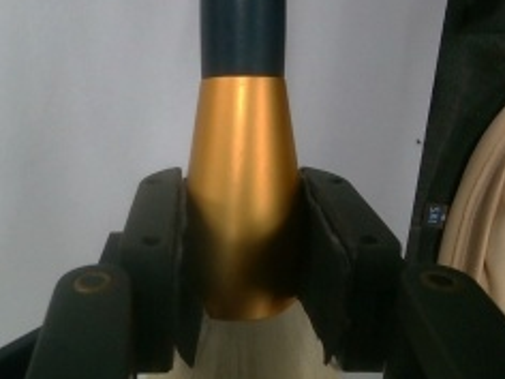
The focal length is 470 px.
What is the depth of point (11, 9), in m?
0.18
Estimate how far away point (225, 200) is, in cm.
8.0
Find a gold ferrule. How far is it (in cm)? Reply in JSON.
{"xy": [242, 172], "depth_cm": 8.0}
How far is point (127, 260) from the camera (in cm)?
6.7
